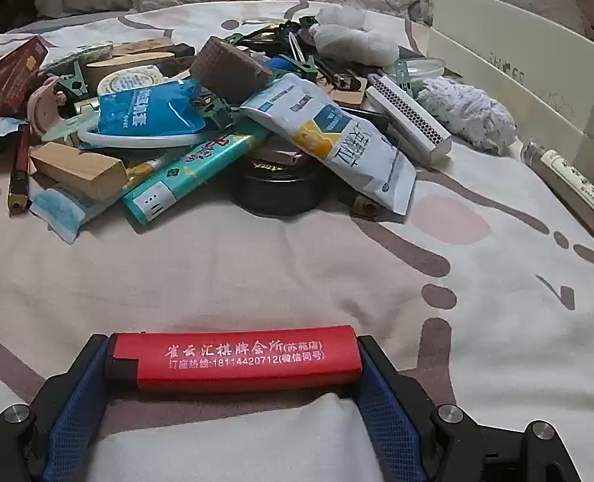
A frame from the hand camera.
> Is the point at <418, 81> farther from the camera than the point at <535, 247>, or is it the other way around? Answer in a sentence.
That's the point at <418, 81>.
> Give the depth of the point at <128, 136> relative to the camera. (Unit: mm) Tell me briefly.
145 mm, roughly.
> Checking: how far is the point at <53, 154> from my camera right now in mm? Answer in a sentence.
Its depth is about 156 mm.
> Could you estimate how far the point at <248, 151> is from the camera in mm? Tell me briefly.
Depth: 162 mm.
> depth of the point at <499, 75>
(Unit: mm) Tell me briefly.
Estimated at 285 mm.
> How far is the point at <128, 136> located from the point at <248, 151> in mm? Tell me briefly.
56 mm or so.
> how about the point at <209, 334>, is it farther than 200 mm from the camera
No
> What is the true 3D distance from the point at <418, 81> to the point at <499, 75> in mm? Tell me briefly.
Roughly 120 mm in a straight line.
